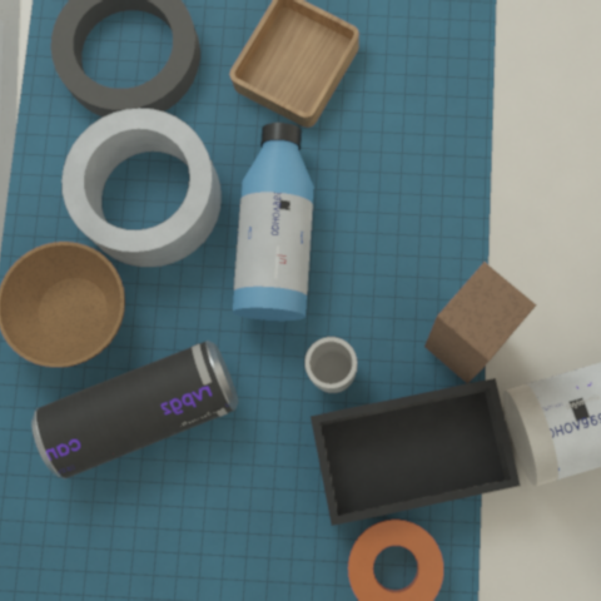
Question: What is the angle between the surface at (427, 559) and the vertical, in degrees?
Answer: 90°

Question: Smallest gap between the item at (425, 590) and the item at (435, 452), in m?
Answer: 0.005 meters

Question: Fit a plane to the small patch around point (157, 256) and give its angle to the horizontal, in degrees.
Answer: 90°

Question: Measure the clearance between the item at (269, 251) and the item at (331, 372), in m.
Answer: 0.023 meters

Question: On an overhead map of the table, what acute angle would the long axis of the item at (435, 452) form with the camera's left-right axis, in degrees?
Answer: 11°

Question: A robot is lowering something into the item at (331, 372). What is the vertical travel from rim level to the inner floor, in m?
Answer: 0.043 meters

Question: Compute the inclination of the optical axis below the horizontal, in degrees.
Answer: 78°

